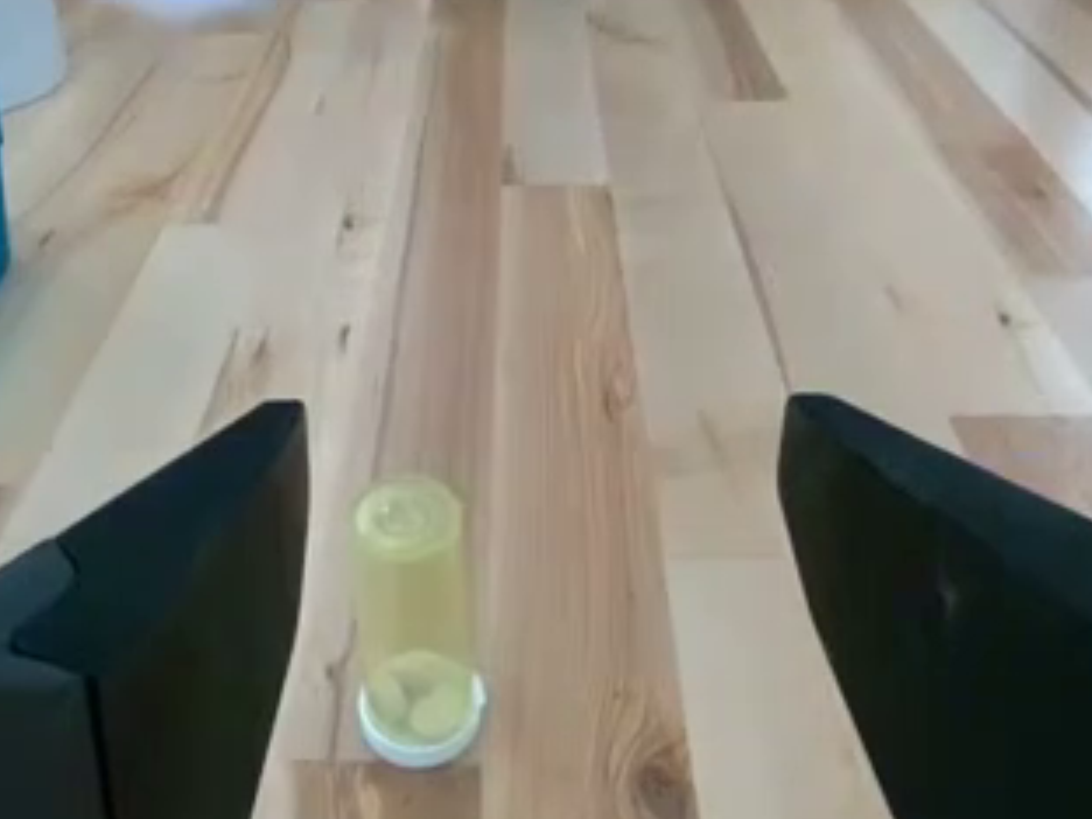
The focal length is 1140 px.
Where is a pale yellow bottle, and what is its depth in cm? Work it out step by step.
Location: (418, 621)
Opposite edges: (359, 625), (471, 621)
Size in the image = sqrt((471 - 359)^2 + (625 - 621)^2) = 112 px
Real size: about 2.3 cm
Distance = focal length * real size / size in the image = 1140 * 2.3 / 112 = 23.4 cm
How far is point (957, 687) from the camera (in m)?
0.075
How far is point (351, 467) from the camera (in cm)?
32.5
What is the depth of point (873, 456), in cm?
8.8
